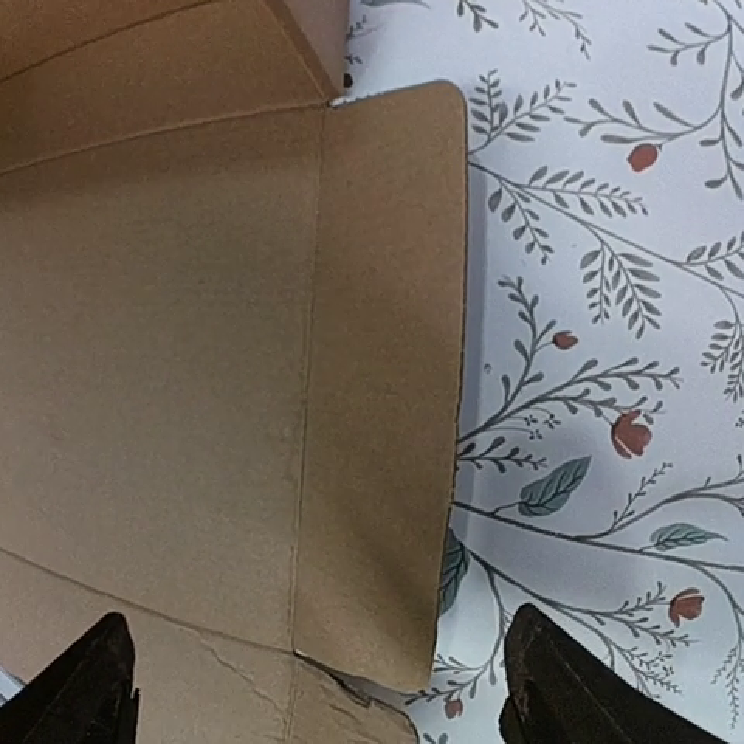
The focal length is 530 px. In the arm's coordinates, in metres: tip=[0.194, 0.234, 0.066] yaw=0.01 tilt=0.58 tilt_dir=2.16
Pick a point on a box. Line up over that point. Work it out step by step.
Box: at (160, 324)
Where the gripper would land: (380, 560)
Error right in the image ≈ -0.077 m
Error up in the image ≈ 0.073 m
Image right, in the arm's axes = (cos(yaw), sin(yaw)) = (cos(0.01), sin(0.01)) = (1.000, 0.010)
Image up, in the arm's axes = (-sin(yaw), cos(yaw)) = (-0.010, 1.000)
Move = error right × image right + error up × image up = -0.077 × (1.000, 0.010) + 0.073 × (-0.010, 1.000) = (-0.078, 0.072) m
New position = tip + move = (0.194, 0.234) + (-0.078, 0.072) = (0.116, 0.306) m
Distance to move = √((-0.078)² + 0.072²) = 0.106 m
Lined up already (within 0.02 m)? 0.106 ≥ 0.02, so no
